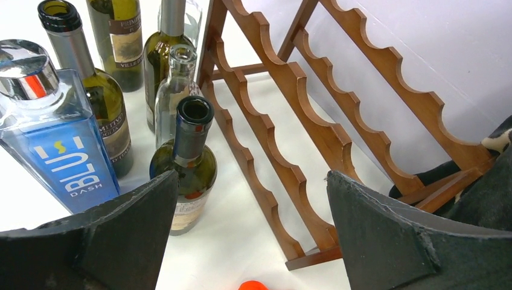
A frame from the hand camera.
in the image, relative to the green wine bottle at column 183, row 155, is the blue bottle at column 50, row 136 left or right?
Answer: Left
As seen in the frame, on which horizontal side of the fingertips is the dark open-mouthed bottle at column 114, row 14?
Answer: Left
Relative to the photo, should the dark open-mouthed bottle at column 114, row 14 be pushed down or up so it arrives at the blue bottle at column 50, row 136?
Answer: Down
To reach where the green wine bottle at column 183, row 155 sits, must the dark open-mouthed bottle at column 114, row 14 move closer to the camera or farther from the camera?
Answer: Closer
